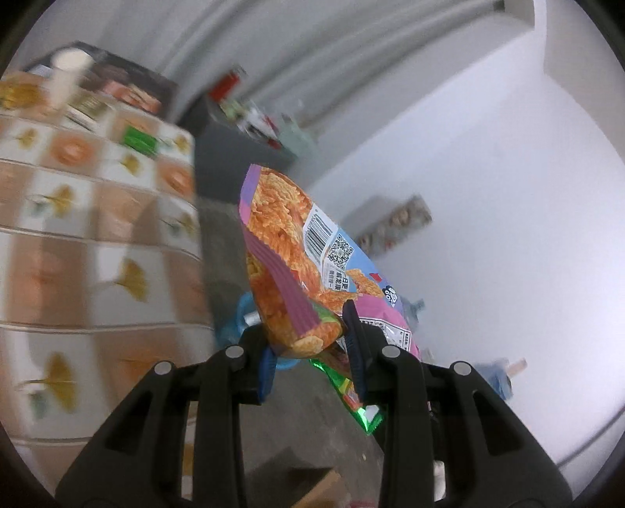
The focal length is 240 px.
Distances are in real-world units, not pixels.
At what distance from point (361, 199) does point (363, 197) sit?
23 mm

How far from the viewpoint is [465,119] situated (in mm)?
1218

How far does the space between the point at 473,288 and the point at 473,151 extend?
912 mm

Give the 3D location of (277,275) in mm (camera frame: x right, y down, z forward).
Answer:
(-16, 11, 101)

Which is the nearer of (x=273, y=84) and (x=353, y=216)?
(x=273, y=84)

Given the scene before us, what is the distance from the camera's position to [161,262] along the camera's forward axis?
0.785 ft

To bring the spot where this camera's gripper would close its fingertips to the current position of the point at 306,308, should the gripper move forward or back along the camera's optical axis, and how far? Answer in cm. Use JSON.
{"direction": "back", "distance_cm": 3.8}

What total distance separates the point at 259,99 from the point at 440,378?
1.368m

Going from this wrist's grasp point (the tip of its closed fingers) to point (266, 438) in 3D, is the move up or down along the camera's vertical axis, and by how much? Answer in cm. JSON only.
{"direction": "down", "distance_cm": 59.1}

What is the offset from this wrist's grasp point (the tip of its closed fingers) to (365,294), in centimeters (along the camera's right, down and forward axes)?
(3.6, -0.4, 3.3)

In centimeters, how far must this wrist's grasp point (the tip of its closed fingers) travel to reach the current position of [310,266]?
2.7

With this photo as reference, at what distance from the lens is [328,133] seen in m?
1.265

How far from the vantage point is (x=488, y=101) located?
1.080 m

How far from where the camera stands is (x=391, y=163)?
4.582 feet

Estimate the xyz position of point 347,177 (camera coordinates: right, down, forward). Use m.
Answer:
(0.195, -0.425, 1.356)

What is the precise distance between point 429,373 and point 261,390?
5.8cm

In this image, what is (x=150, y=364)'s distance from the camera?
0.533 ft

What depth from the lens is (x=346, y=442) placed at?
81.8 cm

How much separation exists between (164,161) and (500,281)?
5.488 feet

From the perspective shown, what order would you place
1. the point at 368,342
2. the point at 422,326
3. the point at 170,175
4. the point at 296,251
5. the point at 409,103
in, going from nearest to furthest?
the point at 368,342 < the point at 296,251 < the point at 170,175 < the point at 409,103 < the point at 422,326

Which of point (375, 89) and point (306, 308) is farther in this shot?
point (375, 89)

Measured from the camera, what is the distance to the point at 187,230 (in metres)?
0.308

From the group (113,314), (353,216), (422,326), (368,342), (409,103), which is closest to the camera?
(368,342)

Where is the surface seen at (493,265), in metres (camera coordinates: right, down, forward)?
(1.114, 0.098, 1.192)

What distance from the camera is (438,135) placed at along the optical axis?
1297 mm

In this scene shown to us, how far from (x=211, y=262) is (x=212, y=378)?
939 mm

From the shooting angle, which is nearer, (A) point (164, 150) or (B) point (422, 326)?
(A) point (164, 150)
